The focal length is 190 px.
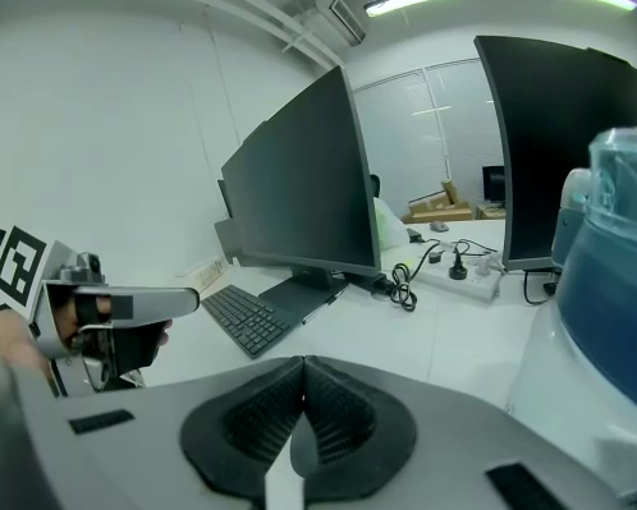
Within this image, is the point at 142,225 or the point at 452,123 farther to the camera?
the point at 452,123

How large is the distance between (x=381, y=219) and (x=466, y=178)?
2.225 meters

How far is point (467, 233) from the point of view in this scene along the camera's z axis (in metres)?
0.698

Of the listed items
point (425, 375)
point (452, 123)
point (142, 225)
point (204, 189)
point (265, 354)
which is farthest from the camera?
point (452, 123)

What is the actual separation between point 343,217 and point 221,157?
1353 millimetres

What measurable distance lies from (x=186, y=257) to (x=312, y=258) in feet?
3.335

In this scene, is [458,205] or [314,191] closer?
[314,191]

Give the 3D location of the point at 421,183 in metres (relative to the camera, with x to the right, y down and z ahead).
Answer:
(1.344, -0.940, 2.311)

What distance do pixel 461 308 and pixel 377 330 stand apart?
17.5 centimetres

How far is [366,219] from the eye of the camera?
27.8 cm

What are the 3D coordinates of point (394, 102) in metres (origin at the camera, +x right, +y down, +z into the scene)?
(1.001, -1.978, 2.085)

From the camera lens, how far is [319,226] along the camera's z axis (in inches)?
13.89

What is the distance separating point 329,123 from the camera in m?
0.264

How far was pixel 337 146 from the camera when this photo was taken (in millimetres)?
270

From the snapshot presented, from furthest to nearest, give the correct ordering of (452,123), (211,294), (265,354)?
(452,123)
(211,294)
(265,354)

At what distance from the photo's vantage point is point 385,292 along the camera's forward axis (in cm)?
45.1

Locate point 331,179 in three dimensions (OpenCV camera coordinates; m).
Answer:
(0.022, -0.120, 0.298)

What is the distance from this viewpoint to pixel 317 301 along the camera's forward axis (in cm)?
46.2

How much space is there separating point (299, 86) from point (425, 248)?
2620 mm

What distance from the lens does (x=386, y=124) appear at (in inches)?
88.40

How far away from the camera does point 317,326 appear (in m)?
0.387

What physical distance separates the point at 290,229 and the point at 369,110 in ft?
9.089

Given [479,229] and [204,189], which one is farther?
[204,189]
